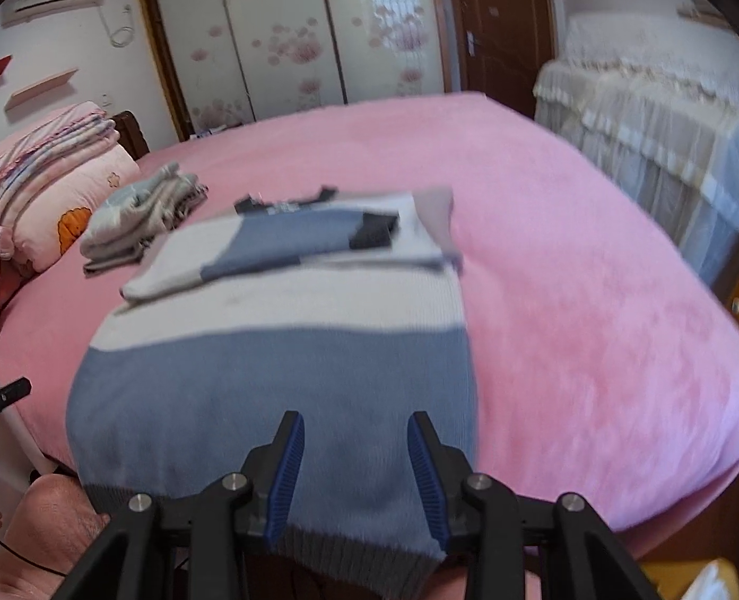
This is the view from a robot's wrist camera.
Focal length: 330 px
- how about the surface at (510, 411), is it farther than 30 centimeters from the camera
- no
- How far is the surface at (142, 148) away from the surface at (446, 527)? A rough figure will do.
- 238 centimeters
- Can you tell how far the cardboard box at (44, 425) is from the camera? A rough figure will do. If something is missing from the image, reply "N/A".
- N/A
